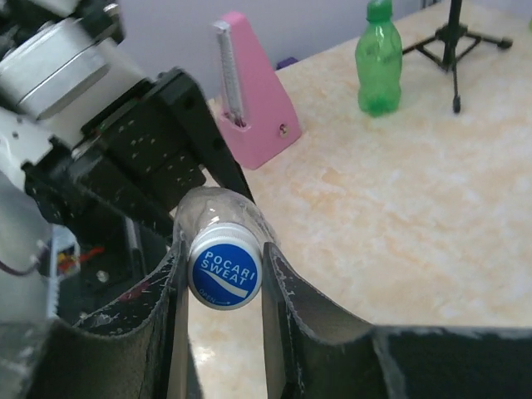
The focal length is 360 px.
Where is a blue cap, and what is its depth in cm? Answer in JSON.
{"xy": [224, 251], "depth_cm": 12.7}
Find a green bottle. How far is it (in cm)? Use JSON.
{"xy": [379, 47], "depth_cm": 46.9}
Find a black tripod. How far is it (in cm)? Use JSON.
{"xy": [455, 31], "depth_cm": 51.9}
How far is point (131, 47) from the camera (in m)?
0.671
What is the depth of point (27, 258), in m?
0.529
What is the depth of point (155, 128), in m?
0.214
